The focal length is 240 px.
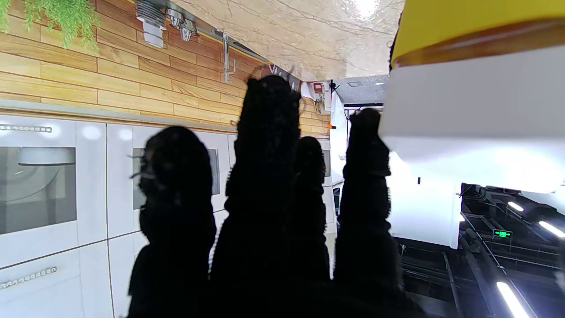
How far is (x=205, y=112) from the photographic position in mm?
621

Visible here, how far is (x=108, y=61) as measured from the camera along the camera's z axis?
17.09 inches

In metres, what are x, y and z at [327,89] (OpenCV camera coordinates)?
(0.198, -0.298, 1.056)

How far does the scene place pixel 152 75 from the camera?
50.3cm

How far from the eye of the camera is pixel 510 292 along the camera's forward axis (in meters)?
2.996

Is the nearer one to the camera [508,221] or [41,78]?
[41,78]

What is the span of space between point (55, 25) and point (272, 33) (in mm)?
379

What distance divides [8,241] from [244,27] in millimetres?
530

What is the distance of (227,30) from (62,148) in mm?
381

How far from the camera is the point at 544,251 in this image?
3.950 m

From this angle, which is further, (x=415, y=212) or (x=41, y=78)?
(x=415, y=212)

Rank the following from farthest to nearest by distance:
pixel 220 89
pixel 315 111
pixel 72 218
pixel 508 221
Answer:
pixel 508 221, pixel 315 111, pixel 220 89, pixel 72 218

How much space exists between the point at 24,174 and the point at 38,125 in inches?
2.92

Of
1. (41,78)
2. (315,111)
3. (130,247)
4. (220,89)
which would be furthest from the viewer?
(315,111)

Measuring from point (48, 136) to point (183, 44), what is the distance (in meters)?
0.342

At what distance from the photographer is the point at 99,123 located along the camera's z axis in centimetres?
42.0

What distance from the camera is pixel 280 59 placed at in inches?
27.65

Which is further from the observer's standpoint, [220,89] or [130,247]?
[220,89]

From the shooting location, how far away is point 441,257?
405.8cm

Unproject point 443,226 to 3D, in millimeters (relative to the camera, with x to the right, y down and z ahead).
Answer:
(2560, 1094, 3806)

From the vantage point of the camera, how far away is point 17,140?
33.7 cm

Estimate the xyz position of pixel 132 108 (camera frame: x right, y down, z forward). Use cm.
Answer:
(-29.2, -9.6, 46.7)

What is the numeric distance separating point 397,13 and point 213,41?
44.9cm
